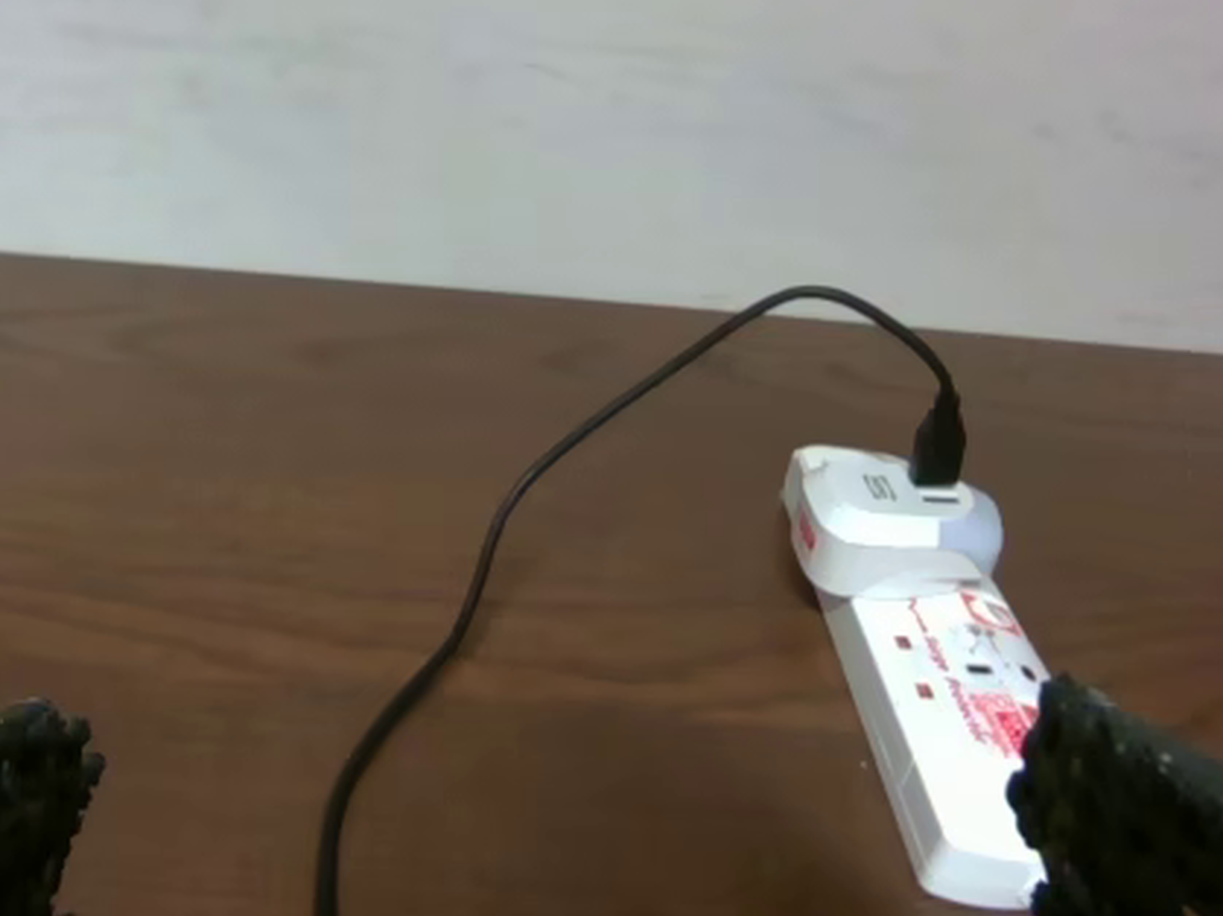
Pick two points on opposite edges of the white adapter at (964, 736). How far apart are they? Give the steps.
True size ≈ 15.5 cm
Endpoints: (870, 454), (1021, 905)
Size in the image = √((1021 - 870)² + (905 - 454)²) = 476 px
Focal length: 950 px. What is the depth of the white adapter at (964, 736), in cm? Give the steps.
Depth = focal length × true size / size in the image = 950 × 15.5 / 476 = 30.9 cm
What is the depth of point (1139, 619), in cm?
38.1
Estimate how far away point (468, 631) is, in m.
0.346
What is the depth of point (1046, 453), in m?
0.491
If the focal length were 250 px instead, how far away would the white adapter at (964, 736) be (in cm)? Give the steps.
Depth = focal length × true size / size in the image = 250 × 15.5 / 476 = 8.1 cm
